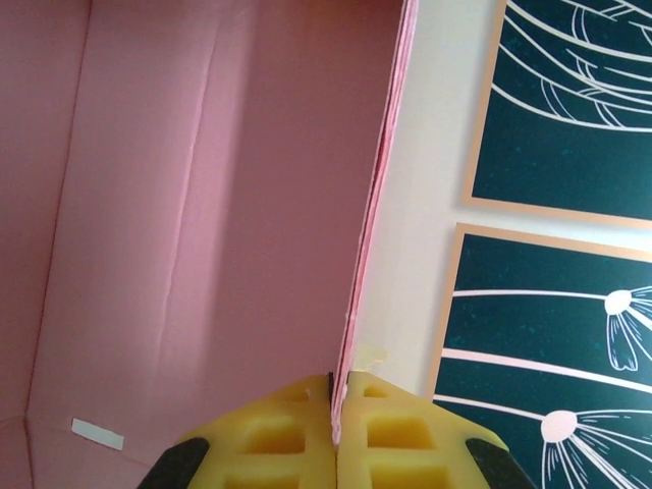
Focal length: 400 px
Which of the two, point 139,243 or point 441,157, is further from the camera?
Point 441,157
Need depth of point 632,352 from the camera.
Around 41.7 cm
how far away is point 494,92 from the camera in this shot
Around 46.3 cm
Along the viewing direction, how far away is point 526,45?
Around 45.2 cm
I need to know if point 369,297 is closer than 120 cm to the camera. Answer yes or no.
Yes
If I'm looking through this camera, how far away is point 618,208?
Around 42.2 cm
